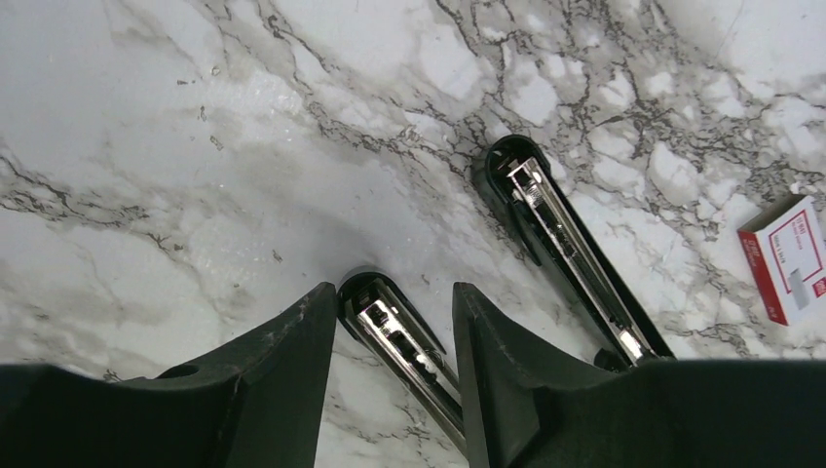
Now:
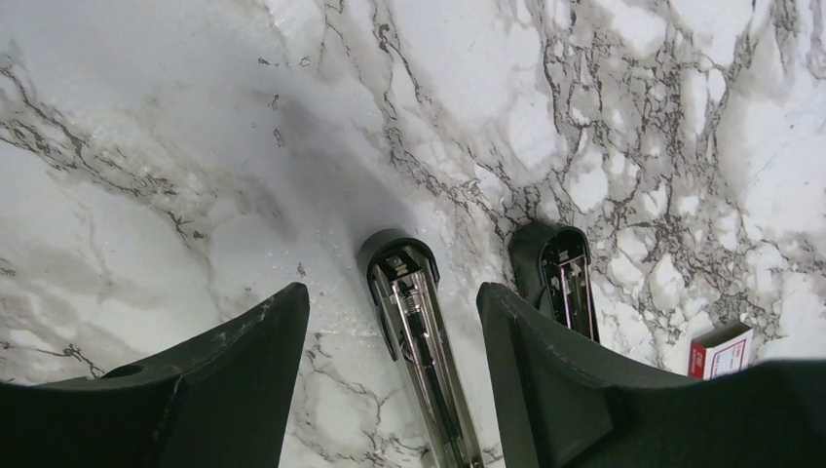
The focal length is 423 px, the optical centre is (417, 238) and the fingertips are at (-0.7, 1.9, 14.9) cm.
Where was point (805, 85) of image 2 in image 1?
out of view
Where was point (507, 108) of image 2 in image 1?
[415, 50]
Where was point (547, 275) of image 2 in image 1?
[506, 190]
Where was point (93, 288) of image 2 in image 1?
[109, 315]
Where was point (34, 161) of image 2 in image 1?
[35, 219]
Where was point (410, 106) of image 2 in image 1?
[321, 79]
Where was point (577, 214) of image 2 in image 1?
[532, 129]
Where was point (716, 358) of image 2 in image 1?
[774, 240]
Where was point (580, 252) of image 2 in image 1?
[529, 155]
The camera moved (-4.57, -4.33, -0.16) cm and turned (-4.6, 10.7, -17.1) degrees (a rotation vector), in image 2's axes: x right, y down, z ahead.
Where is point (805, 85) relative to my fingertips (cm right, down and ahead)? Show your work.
In image 1: out of view, so can't triangulate
Depth by eye ≈ 22.3 cm
Right of the camera ≈ 20.7 cm
Down from the camera ≈ -8.2 cm
From the fingertips = (right, down, depth) - fingertips = (20.7, -8.2, 22.3) - (-0.7, 1.9, 14.9) = (21.4, -10.1, 7.4) cm
Would closing now pinch that exact spot? no
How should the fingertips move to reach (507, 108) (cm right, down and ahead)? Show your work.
In image 1: (415, 50)
Lens distortion: small
Corrected for the turn = (415, 50) rotated by (4.6, -10.7, 17.1) degrees = (398, 3)
Parallax in x = 398 - 507 = -109 px
Pixels from centre = 398 - 417 = -19 px
Depth = (focal length * move right - pixels from centre * move ahead) / parallax = (423 * (-4.57) - (-19) * (-0.16)) / (-109) = (-1933.11 - 3.04) / (-109) = -1936.15 / (-109) = 17.8 cm
Right of the camera = (x - centre x) * depth / focal length = (507 - 417) * 17.8 / 423 = 3.8 cm
Down from the camera = (y - centre y) * depth / focal length = (108 - 238) * 17.8 / 423 = -5.5 cm
From the fingertips = (right, down, depth) - fingertips = (3.8, -5.5, 17.8) - (-0.7, 1.9, 14.9) = (4.5, -7.4, 2.9) cm
Would closing now pinch that exact spot? no
